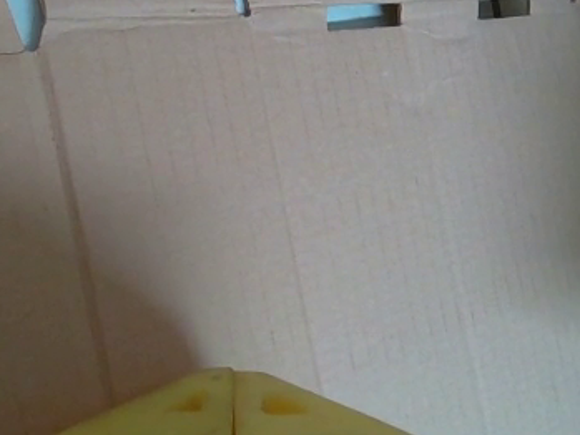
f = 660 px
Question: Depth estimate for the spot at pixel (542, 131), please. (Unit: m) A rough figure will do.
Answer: 0.18 metres

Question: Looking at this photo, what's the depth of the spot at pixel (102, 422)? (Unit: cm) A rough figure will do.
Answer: 8 centimetres

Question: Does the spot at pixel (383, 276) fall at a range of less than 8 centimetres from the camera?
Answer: nope

